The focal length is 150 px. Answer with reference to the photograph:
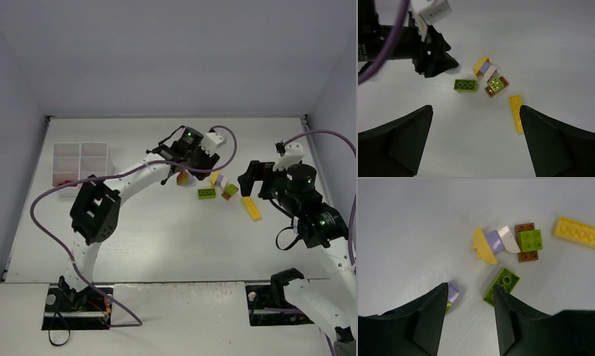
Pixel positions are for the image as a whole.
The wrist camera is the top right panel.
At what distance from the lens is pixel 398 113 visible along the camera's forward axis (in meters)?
0.46

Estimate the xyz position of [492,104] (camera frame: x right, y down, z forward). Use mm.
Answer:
(49, 47, 404)

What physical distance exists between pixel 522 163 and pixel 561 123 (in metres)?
0.31

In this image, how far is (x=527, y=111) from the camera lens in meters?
0.13

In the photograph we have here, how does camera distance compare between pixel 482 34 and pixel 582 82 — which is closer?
pixel 582 82

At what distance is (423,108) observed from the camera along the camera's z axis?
0.13 m

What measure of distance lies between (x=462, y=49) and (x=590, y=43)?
366 mm

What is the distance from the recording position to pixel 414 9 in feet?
0.62

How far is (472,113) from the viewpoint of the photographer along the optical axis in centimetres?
41.0

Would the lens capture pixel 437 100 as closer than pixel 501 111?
No

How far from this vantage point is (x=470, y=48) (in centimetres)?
47.4

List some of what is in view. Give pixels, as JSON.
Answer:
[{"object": "long yellow brick", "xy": [517, 118]}]

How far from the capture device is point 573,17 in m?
0.43

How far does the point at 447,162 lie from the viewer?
0.39m

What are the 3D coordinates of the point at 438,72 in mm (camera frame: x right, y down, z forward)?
(-79, -35, 319)

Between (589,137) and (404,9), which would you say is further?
(404,9)

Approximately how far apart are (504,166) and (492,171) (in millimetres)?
35

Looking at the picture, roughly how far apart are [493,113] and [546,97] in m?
0.14
